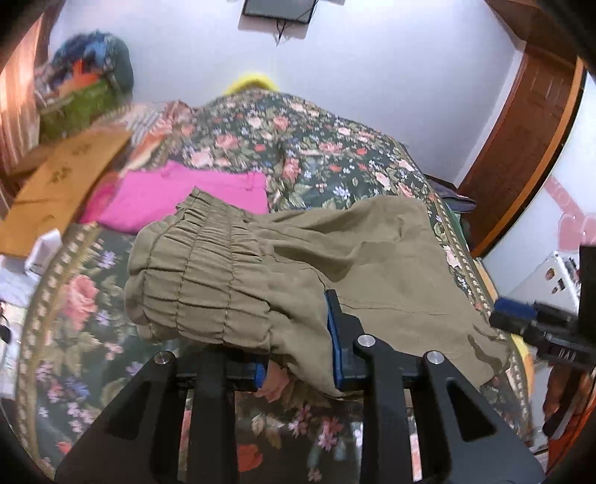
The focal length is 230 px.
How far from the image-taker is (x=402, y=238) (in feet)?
0.913

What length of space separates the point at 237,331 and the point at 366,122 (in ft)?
5.872

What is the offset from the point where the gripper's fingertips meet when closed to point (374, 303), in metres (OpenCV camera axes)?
(0.064, 0.019, 0.051)

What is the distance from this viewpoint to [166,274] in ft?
0.237

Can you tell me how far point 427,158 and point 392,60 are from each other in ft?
3.302

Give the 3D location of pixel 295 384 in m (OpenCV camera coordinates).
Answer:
(-0.003, 0.108, 0.148)

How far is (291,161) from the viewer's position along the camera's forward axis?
1.244 ft

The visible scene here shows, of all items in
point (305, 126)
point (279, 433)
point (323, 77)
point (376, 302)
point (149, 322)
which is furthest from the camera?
point (323, 77)

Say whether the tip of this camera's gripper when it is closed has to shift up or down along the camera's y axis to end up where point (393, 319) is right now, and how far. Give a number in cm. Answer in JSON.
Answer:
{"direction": "down", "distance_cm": 3.2}

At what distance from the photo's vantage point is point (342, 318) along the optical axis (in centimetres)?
9.4

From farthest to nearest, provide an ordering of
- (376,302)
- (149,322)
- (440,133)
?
(440,133) > (376,302) > (149,322)

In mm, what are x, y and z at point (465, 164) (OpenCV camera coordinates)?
(1750, -793, 1844)

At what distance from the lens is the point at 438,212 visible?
46.3 centimetres

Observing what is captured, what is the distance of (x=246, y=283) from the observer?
83 mm

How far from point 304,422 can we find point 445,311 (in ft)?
0.596

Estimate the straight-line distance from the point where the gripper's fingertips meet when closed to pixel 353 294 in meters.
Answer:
0.072

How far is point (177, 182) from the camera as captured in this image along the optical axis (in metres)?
0.324

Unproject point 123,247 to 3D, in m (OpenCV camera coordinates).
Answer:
(-0.206, 0.009, 0.211)

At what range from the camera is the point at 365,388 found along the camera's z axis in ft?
0.205

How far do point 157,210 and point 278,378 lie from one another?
0.258 m

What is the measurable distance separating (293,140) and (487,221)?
6.843ft

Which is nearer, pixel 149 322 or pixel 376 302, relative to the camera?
pixel 149 322

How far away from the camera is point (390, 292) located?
0.198m

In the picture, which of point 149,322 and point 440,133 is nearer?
point 149,322

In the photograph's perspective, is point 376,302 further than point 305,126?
No

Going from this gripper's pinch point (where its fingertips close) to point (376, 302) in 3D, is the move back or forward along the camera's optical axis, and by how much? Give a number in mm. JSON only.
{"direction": "forward", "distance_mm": 53}
